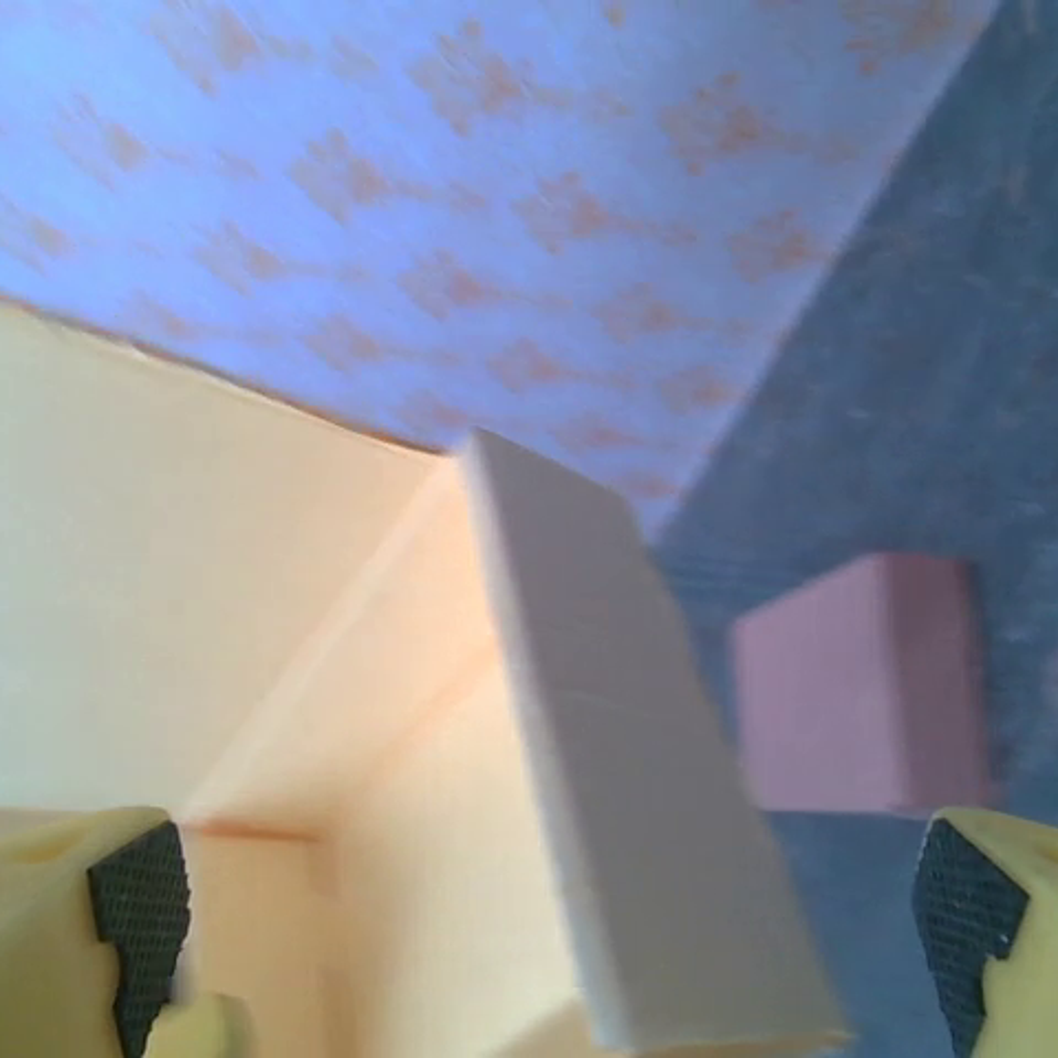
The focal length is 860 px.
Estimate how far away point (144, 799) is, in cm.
21.4
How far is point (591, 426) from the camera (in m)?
0.672
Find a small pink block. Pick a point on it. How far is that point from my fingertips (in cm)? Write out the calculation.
Where the fingertips would meet: pixel (550, 845), depth: about 9.3 cm
Small pink block: pixel (858, 666), depth: about 35.9 cm
Forward = object depth - fingertip depth = 35.9 - 9.3 = 26.6 cm
Right of the fingertips: about 13.0 cm
Down from the fingertips: about 2.5 cm
Straight-line distance = sqrt(forward^2 + right^2 + down^2) = sqrt(26.6^2 + 13.0^2 + 2.5^2) = 29.7 cm
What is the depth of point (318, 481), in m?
0.149
